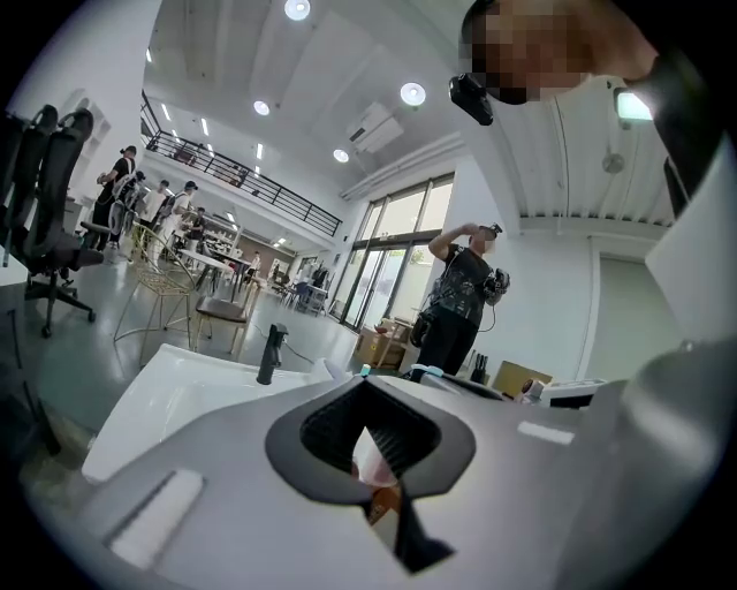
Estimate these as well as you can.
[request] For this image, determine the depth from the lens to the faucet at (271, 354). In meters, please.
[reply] around 0.39 meters
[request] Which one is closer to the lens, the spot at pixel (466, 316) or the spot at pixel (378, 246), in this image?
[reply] the spot at pixel (466, 316)
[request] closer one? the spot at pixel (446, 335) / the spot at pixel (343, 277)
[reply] the spot at pixel (446, 335)
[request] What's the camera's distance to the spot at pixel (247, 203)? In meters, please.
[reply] around 4.48 meters
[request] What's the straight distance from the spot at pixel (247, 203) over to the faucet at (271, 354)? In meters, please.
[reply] around 6.00 meters
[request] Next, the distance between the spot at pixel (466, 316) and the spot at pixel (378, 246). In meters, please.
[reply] around 3.88 meters
